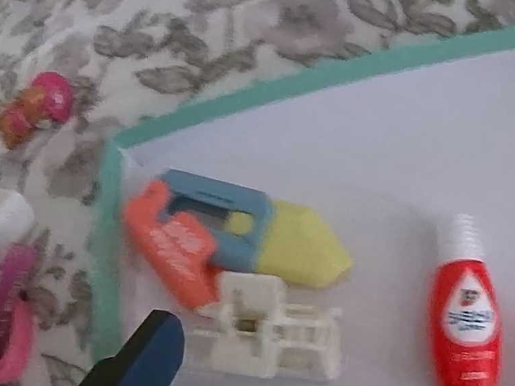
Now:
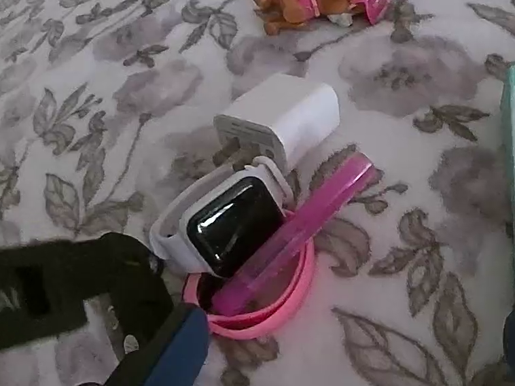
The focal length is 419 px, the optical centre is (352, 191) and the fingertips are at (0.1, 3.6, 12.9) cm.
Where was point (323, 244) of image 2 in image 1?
[33, 308]
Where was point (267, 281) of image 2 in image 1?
out of view
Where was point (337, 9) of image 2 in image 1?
[38, 119]
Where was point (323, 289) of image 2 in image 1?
[36, 341]
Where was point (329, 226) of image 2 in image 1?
[34, 294]
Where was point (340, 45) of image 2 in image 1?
[46, 146]
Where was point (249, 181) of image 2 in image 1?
out of view
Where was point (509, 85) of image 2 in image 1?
[117, 152]
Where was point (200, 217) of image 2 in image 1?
out of view
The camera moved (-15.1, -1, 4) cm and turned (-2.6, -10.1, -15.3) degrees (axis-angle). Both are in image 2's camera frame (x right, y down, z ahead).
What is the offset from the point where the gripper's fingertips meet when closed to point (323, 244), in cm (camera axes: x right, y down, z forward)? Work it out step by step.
In image 1: (33, 308)
Lens distortion: too large to triangulate
Depth ≈ 18.1 cm
Right of the camera = (x - centre x) · depth / focal length = (323 - 352) · 18.1 / 419 = -1.3 cm
Down from the camera = (y - centre y) · depth / focal length = (244 - 191) · 18.1 / 419 = 2.3 cm
From the fingertips = (right, down, depth) - fingertips = (-1.3, 2.3, 18.1) - (0.1, 3.6, 12.9) = (-1.4, -1.3, 5.2) cm
Is that point where the fingertips would close? no
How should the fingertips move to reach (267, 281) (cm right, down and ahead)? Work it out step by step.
In image 1: out of view, so can't triangulate
Depth ≈ 15.2 cm
Right of the camera = (x - centre x) · depth / focal length = (267 - 352) · 15.2 / 419 = -3.1 cm
Down from the camera = (y - centre y) · depth / focal length = (281 - 191) · 15.2 / 419 = 3.3 cm
From the fingertips = (right, down, depth) - fingertips = (-3.1, 3.3, 15.2) - (0.1, 3.6, 12.9) = (-3.2, -0.3, 2.3) cm
Is that point where the fingertips would close? no
